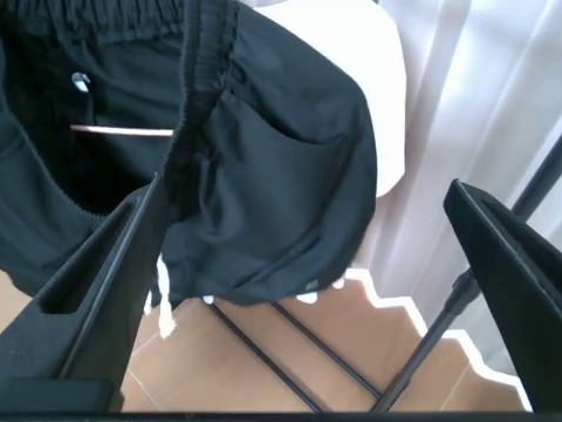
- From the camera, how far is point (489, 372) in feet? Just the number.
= 3.9
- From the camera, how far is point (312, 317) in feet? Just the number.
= 4.2
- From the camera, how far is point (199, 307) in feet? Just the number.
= 4.2
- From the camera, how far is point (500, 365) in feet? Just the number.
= 3.8
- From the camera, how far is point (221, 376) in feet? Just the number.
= 3.8
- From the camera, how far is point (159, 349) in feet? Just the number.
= 3.9
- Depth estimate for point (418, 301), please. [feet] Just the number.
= 4.3
